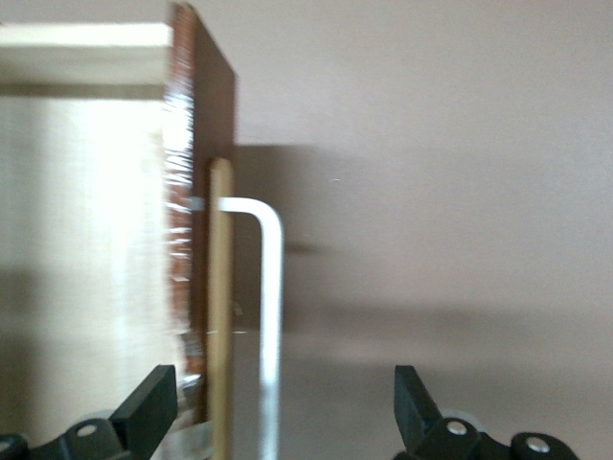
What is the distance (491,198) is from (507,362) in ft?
0.475

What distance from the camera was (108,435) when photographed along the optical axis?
0.102 m

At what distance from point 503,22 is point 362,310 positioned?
0.911 ft

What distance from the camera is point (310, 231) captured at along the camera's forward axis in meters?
0.341

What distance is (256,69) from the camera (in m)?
0.344

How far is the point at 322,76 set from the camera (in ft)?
1.104

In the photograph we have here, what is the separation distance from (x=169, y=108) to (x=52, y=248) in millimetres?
165

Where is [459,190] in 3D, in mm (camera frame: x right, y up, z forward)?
(131, 38, 324)

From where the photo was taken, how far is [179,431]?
0.157 m

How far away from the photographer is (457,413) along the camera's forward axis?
12.94 inches

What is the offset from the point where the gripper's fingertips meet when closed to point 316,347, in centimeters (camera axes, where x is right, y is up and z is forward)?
(1.7, -4.3, 18.0)

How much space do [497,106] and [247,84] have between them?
0.223 metres

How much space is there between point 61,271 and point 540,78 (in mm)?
404

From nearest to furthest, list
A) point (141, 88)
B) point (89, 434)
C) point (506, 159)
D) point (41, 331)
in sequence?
point (89, 434) → point (141, 88) → point (41, 331) → point (506, 159)

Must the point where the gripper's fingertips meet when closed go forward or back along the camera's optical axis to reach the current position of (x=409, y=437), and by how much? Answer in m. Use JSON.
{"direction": "back", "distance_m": 0.038}

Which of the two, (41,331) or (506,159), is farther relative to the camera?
(506,159)

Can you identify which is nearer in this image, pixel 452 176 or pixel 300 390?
pixel 452 176

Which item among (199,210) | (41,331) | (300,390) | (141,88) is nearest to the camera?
(199,210)

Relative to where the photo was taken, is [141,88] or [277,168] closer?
[141,88]

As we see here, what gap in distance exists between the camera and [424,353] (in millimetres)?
333

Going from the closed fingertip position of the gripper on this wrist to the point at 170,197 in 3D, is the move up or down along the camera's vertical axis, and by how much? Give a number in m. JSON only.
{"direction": "up", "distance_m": 0.078}

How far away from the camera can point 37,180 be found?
0.246 m

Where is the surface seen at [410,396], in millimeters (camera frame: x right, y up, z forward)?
(34, -54, 124)

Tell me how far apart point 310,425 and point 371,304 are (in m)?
0.129

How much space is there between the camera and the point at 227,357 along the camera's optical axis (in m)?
0.176

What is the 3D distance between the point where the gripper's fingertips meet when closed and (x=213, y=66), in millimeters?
149

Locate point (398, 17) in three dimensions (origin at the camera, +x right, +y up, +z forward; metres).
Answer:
(0.079, 0.190, 0.324)
